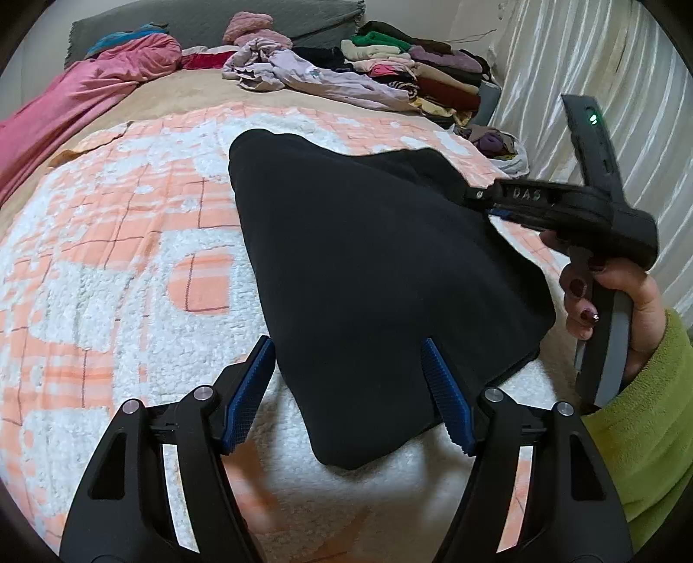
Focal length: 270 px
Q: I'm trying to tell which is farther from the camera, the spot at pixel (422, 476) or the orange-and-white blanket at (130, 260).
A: It's the orange-and-white blanket at (130, 260).
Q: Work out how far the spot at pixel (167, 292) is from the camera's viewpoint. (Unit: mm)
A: 145 millimetres, roughly.
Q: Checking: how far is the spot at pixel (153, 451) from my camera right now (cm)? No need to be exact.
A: Estimated at 5 centimetres.
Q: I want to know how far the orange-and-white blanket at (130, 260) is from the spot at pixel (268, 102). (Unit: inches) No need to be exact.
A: The distance is about 20 inches.
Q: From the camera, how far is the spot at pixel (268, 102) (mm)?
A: Maybe 495 millimetres.
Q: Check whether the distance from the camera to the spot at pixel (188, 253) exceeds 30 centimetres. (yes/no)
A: no
